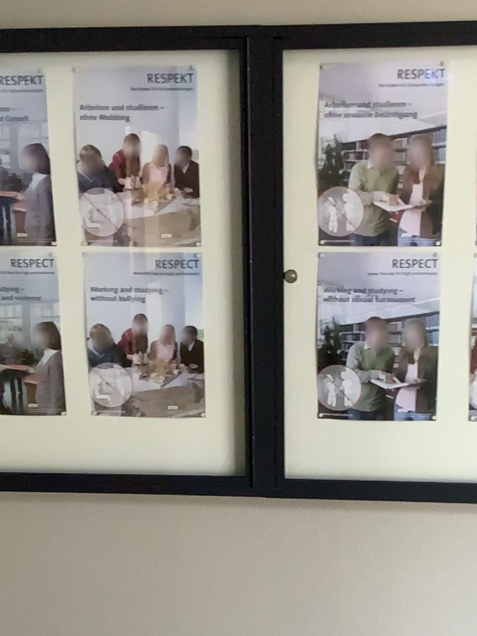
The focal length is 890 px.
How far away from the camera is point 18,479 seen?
2343 mm

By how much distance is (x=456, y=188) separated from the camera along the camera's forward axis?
2100 millimetres

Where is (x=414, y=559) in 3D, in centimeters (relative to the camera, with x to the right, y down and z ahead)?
(45, 62, 225)

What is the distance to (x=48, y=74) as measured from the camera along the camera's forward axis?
2.21 meters

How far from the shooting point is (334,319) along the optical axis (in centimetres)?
219

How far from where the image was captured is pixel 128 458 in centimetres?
234

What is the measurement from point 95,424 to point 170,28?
0.99 meters

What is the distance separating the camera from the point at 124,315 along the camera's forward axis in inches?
89.3

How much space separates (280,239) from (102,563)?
3.22 feet

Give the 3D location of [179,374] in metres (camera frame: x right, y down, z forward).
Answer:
(-0.15, 0.14, 2.27)

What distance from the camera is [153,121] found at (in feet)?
7.19

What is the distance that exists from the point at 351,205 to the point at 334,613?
3.47 feet

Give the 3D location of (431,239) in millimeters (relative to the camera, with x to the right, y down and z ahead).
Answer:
(461, -188, 2128)

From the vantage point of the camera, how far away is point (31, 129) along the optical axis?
2.24m

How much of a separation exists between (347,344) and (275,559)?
1.97ft

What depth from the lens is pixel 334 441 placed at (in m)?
2.24

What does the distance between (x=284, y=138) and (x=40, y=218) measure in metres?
0.63
